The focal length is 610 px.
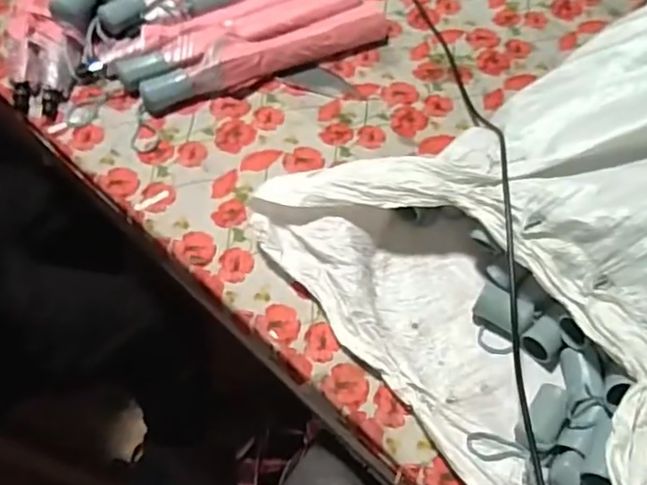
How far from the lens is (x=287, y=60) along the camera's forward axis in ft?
2.688

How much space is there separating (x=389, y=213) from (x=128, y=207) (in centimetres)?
29.6

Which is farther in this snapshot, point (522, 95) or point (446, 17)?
point (446, 17)

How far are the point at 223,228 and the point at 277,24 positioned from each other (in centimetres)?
30.6

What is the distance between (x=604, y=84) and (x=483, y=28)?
294 millimetres

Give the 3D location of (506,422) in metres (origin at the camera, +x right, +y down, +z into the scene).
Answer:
(0.175, 0.172, 0.565)

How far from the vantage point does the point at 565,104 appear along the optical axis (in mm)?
658

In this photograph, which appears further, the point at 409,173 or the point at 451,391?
the point at 409,173

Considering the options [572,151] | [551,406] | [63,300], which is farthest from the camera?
[63,300]

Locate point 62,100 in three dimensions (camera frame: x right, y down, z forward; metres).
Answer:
(-0.320, -0.176, 0.813)

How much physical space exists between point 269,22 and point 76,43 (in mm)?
242

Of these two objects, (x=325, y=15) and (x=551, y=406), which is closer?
(x=551, y=406)

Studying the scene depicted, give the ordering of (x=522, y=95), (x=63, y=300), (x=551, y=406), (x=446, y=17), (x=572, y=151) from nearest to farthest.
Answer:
1. (x=551, y=406)
2. (x=572, y=151)
3. (x=522, y=95)
4. (x=63, y=300)
5. (x=446, y=17)

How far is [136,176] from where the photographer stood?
0.751m

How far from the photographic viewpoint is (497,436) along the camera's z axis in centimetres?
56.0

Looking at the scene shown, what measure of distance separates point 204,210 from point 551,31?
0.566 meters

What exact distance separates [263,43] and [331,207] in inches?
11.37

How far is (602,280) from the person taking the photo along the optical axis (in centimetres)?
56.4

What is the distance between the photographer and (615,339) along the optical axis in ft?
1.718

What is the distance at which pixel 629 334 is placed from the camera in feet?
1.704

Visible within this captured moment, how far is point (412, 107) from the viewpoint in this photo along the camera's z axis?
0.804 m

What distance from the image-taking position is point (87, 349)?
820mm

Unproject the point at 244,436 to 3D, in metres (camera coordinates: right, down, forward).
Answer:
(-0.159, 0.399, 1.275)
